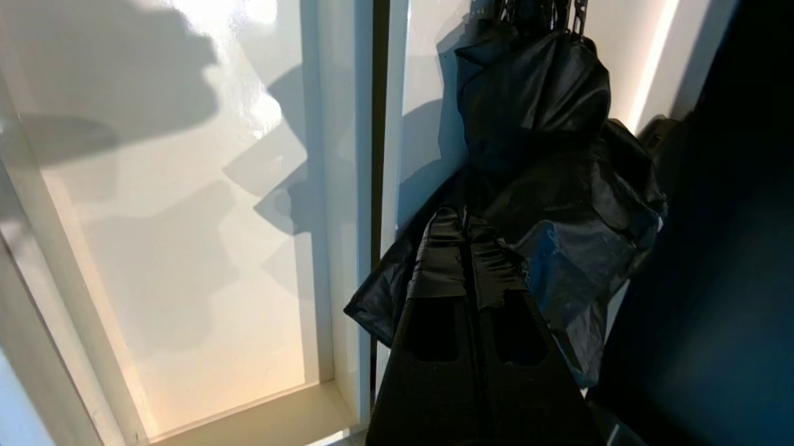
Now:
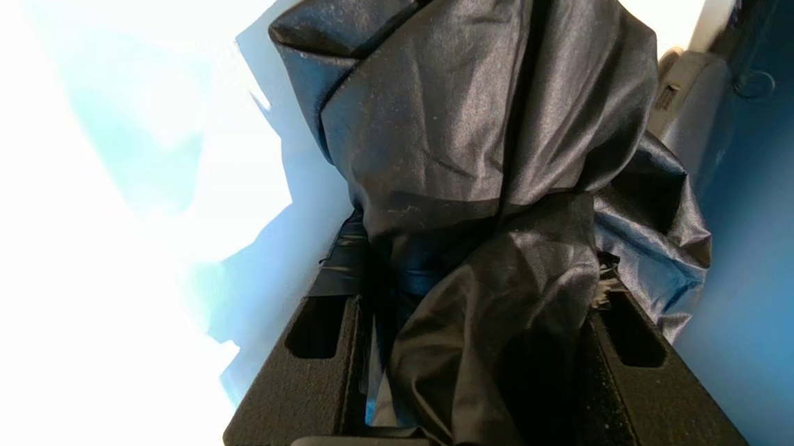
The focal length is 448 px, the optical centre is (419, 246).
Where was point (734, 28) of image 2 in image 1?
[700, 110]
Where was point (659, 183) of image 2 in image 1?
[638, 157]
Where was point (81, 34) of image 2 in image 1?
[416, 54]
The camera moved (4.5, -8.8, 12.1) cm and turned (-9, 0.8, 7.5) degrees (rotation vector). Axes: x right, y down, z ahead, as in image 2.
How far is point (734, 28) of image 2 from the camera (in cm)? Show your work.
Match in image 1: (700, 110)
Lens distortion: small
With the camera's turn undone = (700, 110) rotated by (9, -0.8, -7.5) degrees = (685, -8)
Disparity in x = 685 - 734 = -49 px
Pixels from centre = 685 - 419 = 266 px
Depth = (focal length * move right - pixels from centre * move ahead) / disparity = (448 * 4.5 - 266 * 12.1) / (-49) = (2016 - 3218.6) / (-49) = -1202.6 / (-49) = 24.5 cm
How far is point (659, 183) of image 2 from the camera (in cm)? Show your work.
Match in image 1: (638, 157)
Lens distortion: small
With the camera's turn undone = (638, 157) rotated by (9, -0.8, -7.5) degrees = (622, 53)
Disparity in y = 53 - 183 = -130 px
Pixels from centre = 53 - 246 = -193 px
Depth = (focal length * move down - pixels from centre * move ahead) / disparity = (448 * (-8.8) - (-193) * 12.1) / (-130) = (-3942.4 - (-2335.3)) / (-130) = -1607.1 / (-130) = 12.4 cm
